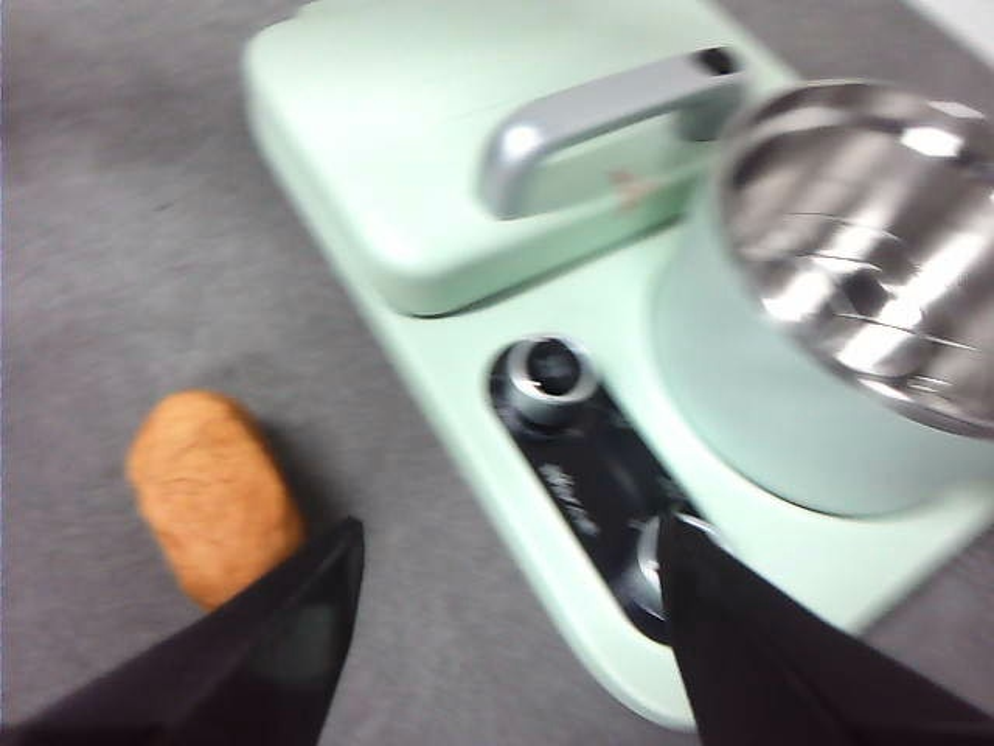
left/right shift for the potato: Left by 11 cm.
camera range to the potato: 26 cm.
